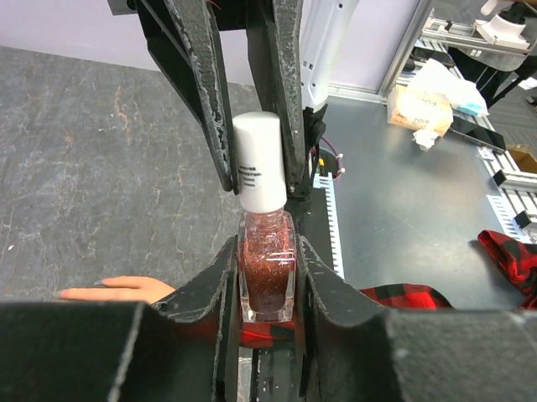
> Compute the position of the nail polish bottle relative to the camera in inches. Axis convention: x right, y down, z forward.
(-0.1, 0.5, 4.4)
